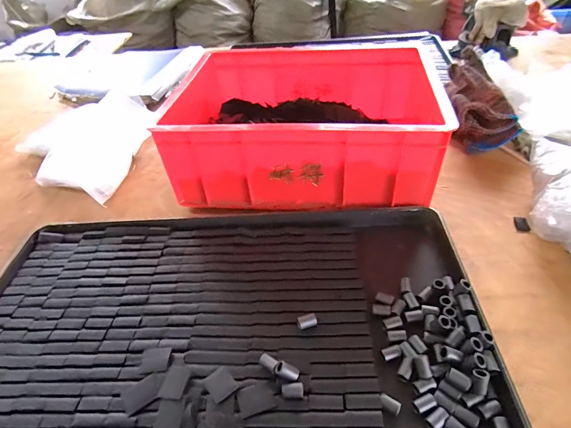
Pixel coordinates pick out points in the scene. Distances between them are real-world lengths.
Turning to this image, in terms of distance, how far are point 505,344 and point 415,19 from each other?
2236mm

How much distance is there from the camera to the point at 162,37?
254.4 cm

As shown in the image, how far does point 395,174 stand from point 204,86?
1.403 ft

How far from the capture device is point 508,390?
1.131 ft

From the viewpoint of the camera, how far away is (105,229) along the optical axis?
545 mm

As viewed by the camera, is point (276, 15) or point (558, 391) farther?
point (276, 15)

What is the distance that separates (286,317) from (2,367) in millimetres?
316

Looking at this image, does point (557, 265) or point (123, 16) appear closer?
point (557, 265)

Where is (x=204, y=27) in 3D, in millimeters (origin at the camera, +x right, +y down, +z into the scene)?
(-494, -1144, 2247)

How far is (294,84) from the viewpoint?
0.709 meters

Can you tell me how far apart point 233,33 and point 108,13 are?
2.444 feet

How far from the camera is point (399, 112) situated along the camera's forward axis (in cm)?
71.5

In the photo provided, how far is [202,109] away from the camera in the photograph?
2.100 ft

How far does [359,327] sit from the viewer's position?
403 mm

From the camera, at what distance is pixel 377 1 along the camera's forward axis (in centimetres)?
213.1

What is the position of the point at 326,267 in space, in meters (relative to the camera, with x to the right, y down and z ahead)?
(0.053, 0.068, 0.467)

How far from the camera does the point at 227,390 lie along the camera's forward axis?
1.184 feet

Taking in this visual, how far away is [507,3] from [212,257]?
891 millimetres

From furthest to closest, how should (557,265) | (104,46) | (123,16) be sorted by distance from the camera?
(123,16) > (104,46) > (557,265)

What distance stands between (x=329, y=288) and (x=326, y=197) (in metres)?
0.152

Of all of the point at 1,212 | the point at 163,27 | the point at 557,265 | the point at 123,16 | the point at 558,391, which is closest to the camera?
the point at 558,391

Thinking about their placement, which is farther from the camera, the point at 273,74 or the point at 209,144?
the point at 273,74

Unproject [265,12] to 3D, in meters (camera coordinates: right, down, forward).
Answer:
(-0.122, -1.234, 2.242)
